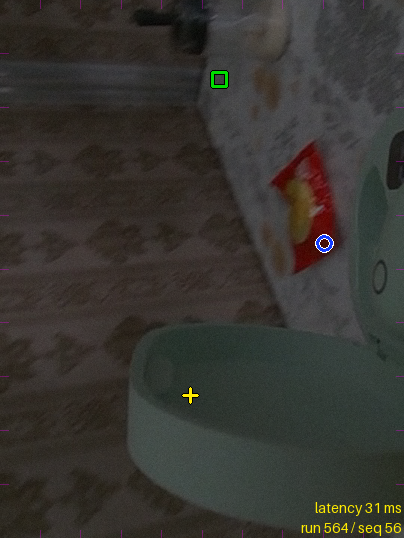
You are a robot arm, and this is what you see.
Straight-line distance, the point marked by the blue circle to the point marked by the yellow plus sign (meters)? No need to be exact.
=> 0.45
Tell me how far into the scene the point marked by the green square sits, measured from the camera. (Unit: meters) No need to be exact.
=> 0.78
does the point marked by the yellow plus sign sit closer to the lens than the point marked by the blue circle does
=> Yes
